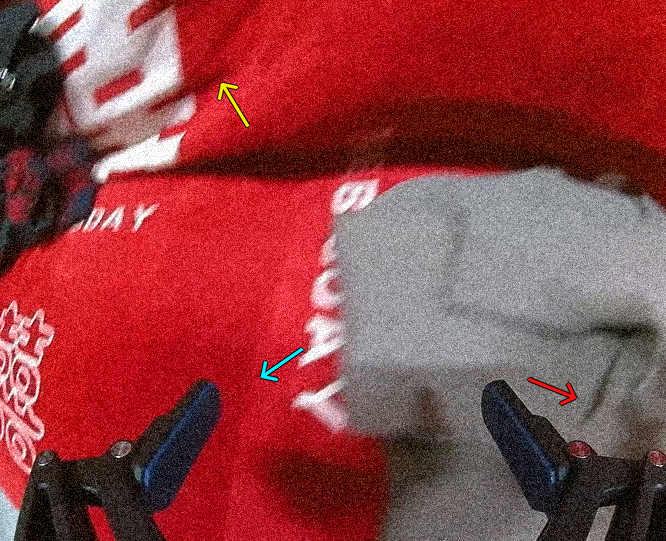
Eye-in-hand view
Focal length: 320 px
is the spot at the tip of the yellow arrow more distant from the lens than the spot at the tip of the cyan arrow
yes

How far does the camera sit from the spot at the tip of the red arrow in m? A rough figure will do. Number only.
0.15

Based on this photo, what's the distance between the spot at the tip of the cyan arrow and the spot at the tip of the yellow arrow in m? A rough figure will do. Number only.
0.27

